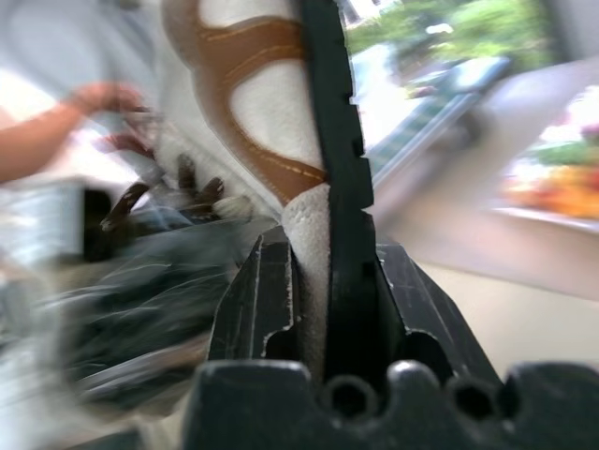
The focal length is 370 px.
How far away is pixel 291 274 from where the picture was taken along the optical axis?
72 millimetres

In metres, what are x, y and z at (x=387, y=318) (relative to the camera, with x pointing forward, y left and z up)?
(0.068, -0.017, -0.017)

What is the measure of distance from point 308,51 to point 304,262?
4.5cm

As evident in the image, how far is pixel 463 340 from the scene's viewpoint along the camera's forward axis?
6.2cm

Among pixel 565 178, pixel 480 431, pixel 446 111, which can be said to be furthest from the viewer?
pixel 446 111

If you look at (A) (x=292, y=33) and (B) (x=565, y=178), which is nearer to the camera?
(A) (x=292, y=33)

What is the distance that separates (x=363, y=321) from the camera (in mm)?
74

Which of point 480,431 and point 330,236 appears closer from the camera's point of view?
point 480,431

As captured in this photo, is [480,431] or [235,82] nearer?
[480,431]

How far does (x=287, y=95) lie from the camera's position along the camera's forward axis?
8.1 centimetres

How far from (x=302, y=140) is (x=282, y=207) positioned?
1.6 centimetres

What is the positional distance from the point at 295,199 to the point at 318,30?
0.037 meters

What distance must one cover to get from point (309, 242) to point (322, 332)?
0.018 meters

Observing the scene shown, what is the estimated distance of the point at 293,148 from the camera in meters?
0.081

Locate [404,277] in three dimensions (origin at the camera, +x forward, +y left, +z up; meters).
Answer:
(0.072, -0.022, -0.010)

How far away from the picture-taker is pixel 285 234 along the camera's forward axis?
0.276ft

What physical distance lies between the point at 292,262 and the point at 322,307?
11mm

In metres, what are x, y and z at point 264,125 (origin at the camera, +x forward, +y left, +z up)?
(0.084, 0.007, 0.022)

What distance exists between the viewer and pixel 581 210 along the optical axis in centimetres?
31.7

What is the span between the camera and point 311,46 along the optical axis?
8.0 centimetres

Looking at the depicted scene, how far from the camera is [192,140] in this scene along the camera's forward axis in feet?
0.349

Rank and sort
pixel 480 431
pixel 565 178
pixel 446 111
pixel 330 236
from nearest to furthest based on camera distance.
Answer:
pixel 480 431
pixel 330 236
pixel 565 178
pixel 446 111

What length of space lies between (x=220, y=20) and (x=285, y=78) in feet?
0.076
